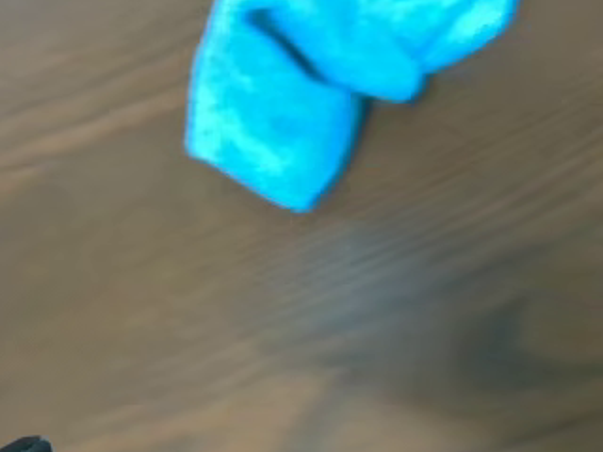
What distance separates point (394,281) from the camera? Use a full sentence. Along the camera's viewing axis, point (394,281) is 27.2 centimetres out.
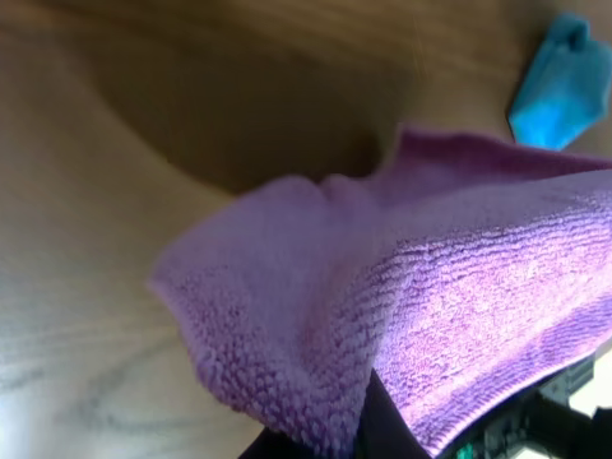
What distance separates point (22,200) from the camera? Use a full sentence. Along the camera's viewing axis, point (22,200) is 23.5 centimetres out.
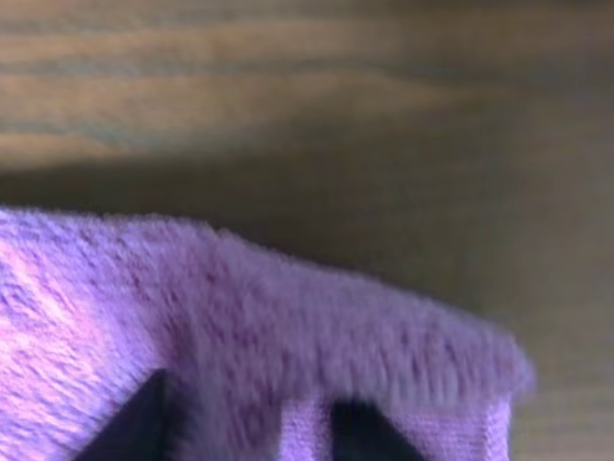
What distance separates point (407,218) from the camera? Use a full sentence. Along the camera's viewing axis, point (407,218) is 13.2 centimetres out.
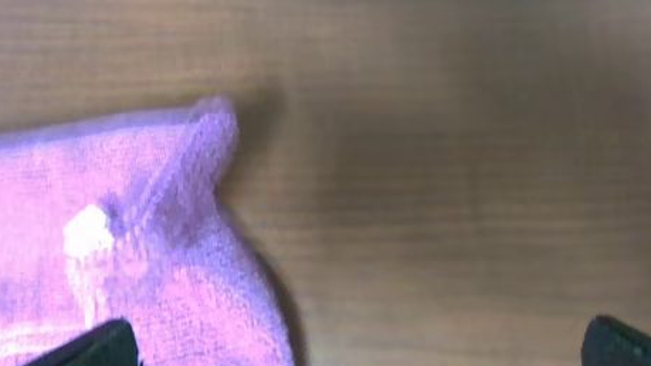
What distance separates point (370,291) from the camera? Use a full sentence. Along the camera's viewing axis, point (370,291) is 18.9 centimetres out.
